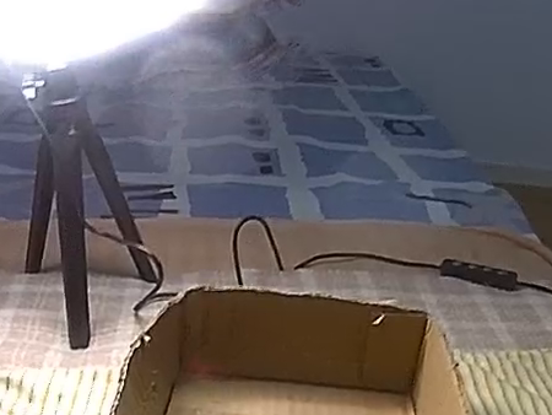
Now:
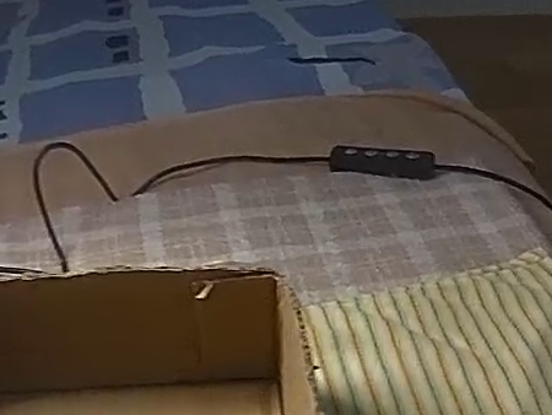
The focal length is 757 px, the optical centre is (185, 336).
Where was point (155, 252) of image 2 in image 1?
hidden
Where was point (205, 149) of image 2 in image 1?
[346, 246]
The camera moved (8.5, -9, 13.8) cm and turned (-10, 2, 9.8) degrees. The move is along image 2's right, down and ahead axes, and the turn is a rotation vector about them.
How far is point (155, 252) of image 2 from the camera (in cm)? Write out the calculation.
Match in image 1: hidden, so can't triangulate
Depth by eye ≈ 43.3 cm
